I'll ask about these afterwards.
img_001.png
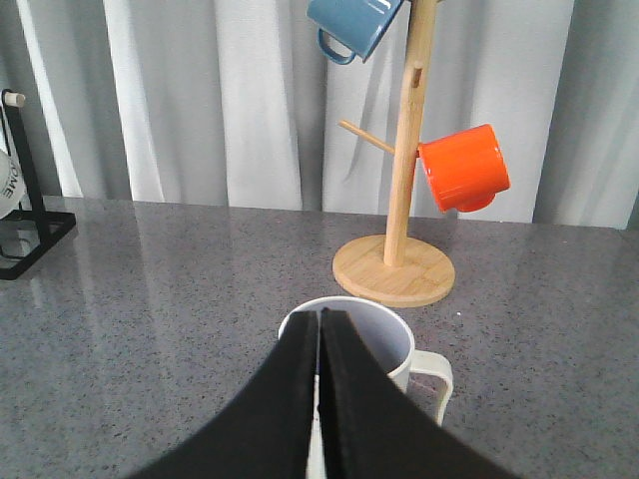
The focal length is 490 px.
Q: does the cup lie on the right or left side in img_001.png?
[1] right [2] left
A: 1
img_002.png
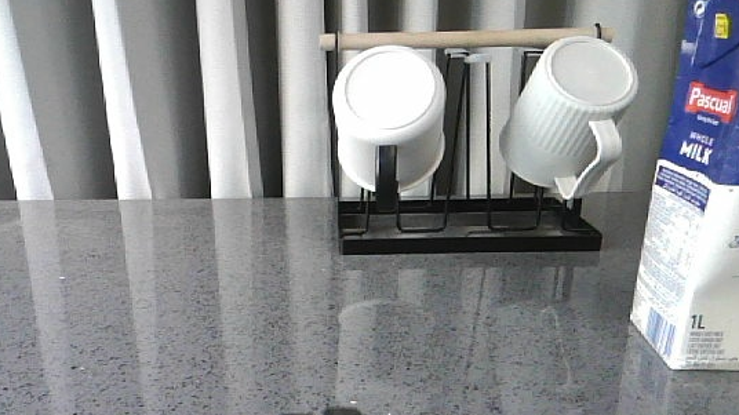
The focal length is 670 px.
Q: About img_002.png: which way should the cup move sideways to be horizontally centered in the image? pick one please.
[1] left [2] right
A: 1
